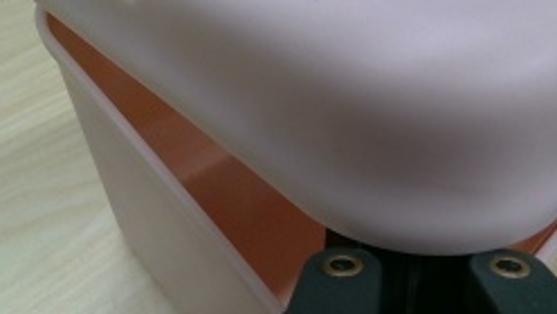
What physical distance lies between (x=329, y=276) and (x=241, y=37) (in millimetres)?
40

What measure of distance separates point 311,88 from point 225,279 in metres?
0.066

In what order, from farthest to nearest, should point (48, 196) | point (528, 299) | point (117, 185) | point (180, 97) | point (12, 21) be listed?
point (12, 21), point (48, 196), point (117, 185), point (180, 97), point (528, 299)

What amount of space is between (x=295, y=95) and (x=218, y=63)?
17 millimetres

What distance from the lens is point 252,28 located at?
0.257 ft

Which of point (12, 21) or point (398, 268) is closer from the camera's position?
point (398, 268)

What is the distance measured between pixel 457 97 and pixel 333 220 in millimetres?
29

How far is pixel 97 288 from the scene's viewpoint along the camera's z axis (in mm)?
234

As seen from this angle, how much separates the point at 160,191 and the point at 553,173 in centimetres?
9.5

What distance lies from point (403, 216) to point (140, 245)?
0.552 feet

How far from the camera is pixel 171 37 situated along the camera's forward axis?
0.093 metres

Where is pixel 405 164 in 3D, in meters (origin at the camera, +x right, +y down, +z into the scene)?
(0.018, 0.001, 0.069)

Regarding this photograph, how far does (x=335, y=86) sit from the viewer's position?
0.070 metres

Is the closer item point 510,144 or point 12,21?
point 510,144

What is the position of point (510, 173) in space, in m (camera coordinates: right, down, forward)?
(0.034, 0.002, 0.067)

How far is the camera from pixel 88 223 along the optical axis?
253mm

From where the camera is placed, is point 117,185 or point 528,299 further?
point 117,185

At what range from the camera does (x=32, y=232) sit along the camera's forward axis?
0.817 feet

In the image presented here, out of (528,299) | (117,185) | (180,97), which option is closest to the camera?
(528,299)

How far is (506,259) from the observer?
0.230 ft

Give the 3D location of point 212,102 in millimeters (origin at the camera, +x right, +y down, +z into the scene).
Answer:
(-12, -10, 92)

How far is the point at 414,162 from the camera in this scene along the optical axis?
68 mm

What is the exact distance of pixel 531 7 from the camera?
72mm
